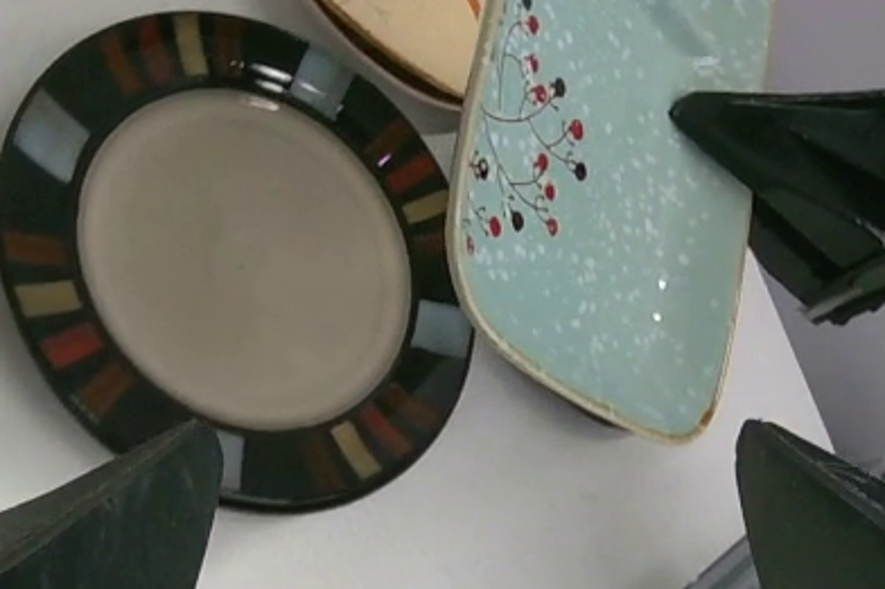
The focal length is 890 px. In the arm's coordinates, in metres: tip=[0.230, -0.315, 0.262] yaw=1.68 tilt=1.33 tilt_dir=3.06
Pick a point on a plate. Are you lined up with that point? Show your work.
Plate: pixel (220, 208)
Where the gripper would land if lowered vertically: (81, 581)
Error right in the picture ≈ 0.028 m
Error up in the picture ≈ 0.160 m
Picture right, in the arm's axes = (cos(yaw), sin(yaw)) = (cos(1.68), sin(1.68)) = (-0.109, 0.994)
Picture up, in the arm's axes = (-sin(yaw), cos(yaw)) = (-0.994, -0.109)
Move = error right × picture right + error up × picture up = 0.028 × (-0.109, 0.994) + 0.160 × (-0.994, -0.109) = (-0.162, 0.010) m
New position = tip + move = (0.230, -0.315) + (-0.162, 0.010) = (0.068, -0.305) m
Length of the move = √((-0.162)² + 0.010²) = 0.162 m
Lined up (within 0.02 m)? 0.162 ≥ 0.02, so no
